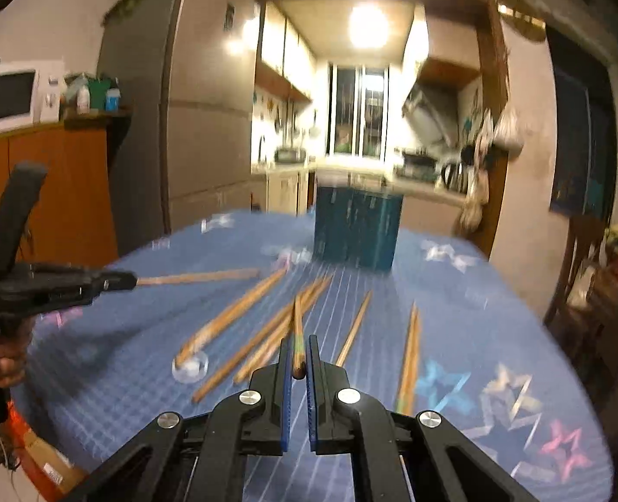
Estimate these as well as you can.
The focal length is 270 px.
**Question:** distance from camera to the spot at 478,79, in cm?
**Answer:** 123.9 cm from the camera.

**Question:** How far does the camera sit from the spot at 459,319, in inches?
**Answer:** Maybe 12.5 in.

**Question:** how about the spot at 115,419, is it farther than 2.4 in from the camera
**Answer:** Yes.

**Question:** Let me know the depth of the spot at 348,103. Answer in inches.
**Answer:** The depth is 124.5 in.

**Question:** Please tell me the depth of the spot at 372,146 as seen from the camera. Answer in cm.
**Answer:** Depth: 331.8 cm.

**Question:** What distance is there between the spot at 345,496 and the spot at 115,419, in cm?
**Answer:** Approximately 18.4 cm.

